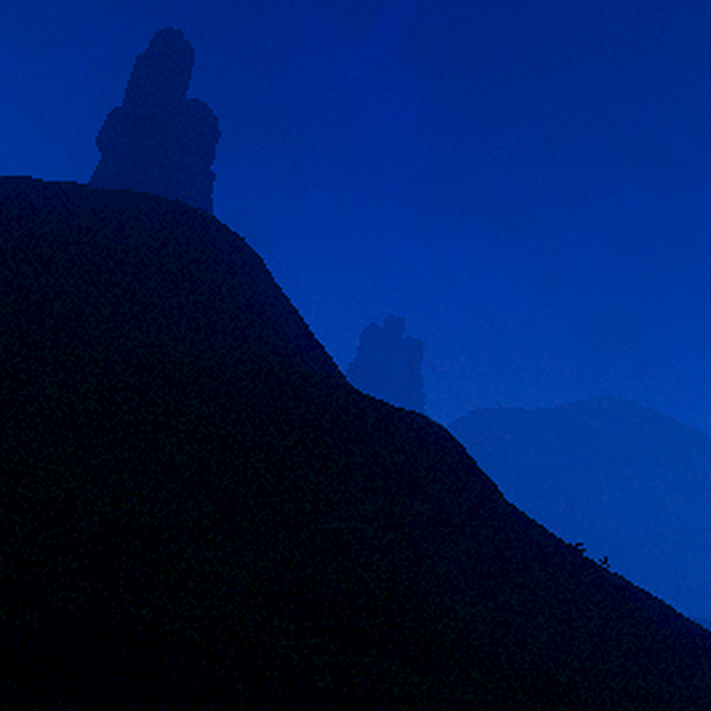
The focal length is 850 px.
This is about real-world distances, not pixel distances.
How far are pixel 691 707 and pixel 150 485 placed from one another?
59.1 feet

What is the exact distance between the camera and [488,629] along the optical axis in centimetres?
2792

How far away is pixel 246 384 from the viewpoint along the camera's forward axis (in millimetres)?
28048

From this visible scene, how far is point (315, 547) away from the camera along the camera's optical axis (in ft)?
67.6

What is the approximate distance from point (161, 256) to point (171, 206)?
761cm

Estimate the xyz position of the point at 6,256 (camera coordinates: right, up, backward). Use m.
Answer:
(-14.05, 4.01, -32.65)

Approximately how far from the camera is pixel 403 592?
22.1m

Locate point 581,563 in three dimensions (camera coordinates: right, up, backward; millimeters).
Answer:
(8284, -7867, -33983)

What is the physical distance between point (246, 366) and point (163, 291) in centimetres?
910

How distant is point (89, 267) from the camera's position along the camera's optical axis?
117ft

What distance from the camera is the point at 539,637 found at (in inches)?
1118

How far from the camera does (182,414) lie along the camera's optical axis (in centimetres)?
2426

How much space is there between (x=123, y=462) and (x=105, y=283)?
644 inches

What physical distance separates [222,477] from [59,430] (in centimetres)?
447

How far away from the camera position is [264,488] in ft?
74.2

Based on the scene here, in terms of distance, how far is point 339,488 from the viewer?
24.9 m

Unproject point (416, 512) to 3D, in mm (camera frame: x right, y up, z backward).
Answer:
(1862, -5132, -28412)
